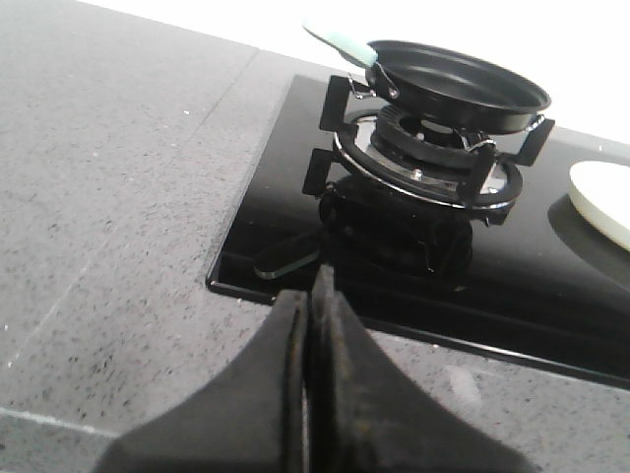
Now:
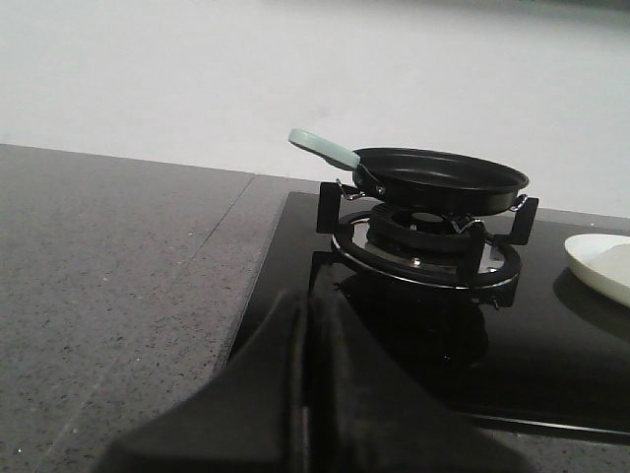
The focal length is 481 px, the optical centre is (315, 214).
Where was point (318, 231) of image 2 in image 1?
[321, 127]
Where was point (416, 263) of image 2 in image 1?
[417, 175]
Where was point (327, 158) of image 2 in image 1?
[342, 52]
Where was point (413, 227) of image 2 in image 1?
[421, 136]
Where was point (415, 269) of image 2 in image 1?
[415, 182]
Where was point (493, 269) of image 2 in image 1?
[494, 190]
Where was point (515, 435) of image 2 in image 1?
[486, 360]
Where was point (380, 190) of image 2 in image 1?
[393, 94]
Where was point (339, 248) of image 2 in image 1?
[340, 149]
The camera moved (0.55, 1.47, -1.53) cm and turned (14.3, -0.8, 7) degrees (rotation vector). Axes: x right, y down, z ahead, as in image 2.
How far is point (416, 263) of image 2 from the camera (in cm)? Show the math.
In image 1: (417, 175)
Lens distortion: small
With the camera's turn undone = (417, 175) rotated by (-14.3, 0.8, -7) degrees = (427, 283)
Disparity in y = 283 - 263 = 20 px
Pixels from centre = 283 - 214 = 69 px
Depth = (focal length * move down - pixels from centre * move ahead) / disparity = (481 * 1.47 - 69 * (-1.53)) / 20 = (707.07 - (-105.57)) / 20 = 812.64 / 20 = 40.6 cm
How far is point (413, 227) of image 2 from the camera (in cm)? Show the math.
In image 1: (421, 136)
Lens distortion: small
With the camera's turn undone = (421, 136) rotated by (-14.3, 0.8, -7) degrees = (424, 244)
Disparity in y = 244 - 227 = 17 px
Pixels from centre = 244 - 214 = 30 px
Depth = (focal length * move down - pixels from centre * move ahead) / disparity = (481 * 1.47 - 30 * (-1.53)) / 17 = (707.07 - (-45.9)) / 17 = 752.97 / 17 = 44.3 cm
